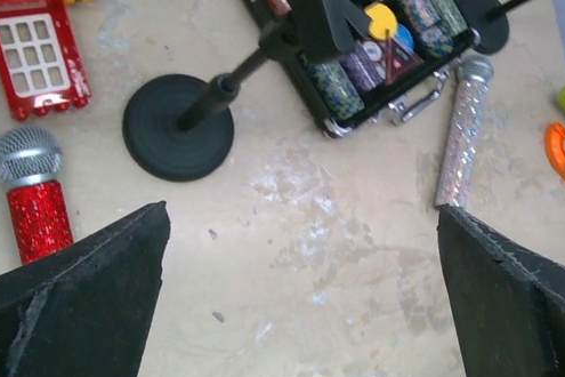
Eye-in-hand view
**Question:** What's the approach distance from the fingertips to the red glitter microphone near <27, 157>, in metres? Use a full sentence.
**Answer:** The approach depth from the fingertips to the red glitter microphone near <27, 157> is about 0.159 metres.

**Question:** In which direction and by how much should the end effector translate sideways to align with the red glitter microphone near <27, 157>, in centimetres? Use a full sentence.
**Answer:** Laterally, the red glitter microphone near <27, 157> lies away from the gripper tips by 22.7 centimetres left.

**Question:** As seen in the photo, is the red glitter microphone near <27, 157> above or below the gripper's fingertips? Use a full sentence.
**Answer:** In the photo, the red glitter microphone near <27, 157> is above the gripper's fingertips.

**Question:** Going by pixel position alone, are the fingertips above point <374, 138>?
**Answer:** No.

